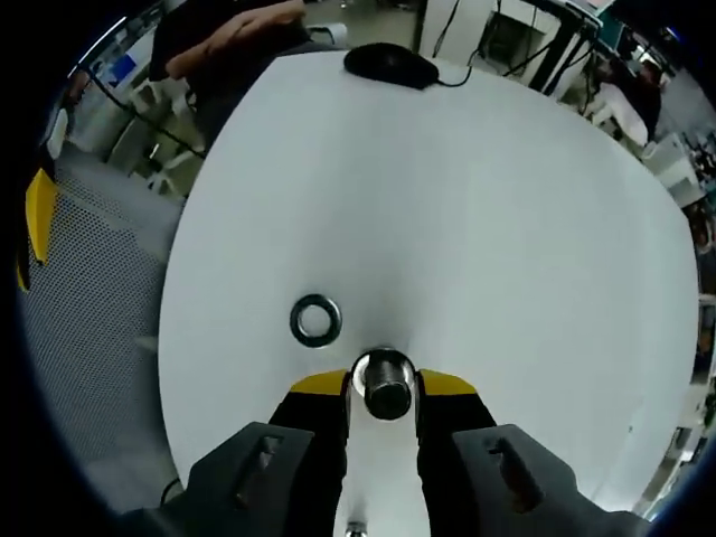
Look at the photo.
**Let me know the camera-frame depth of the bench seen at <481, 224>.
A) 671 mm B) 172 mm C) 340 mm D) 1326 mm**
B

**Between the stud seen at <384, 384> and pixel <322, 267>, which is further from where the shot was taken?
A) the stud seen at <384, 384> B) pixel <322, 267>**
B

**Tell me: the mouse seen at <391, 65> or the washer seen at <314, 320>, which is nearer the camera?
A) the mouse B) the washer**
B

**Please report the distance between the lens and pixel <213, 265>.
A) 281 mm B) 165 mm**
B

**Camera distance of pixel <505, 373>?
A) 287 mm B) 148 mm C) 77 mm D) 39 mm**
B

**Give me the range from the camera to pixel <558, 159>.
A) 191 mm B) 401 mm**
A

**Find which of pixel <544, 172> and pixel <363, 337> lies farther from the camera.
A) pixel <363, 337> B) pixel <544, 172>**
B

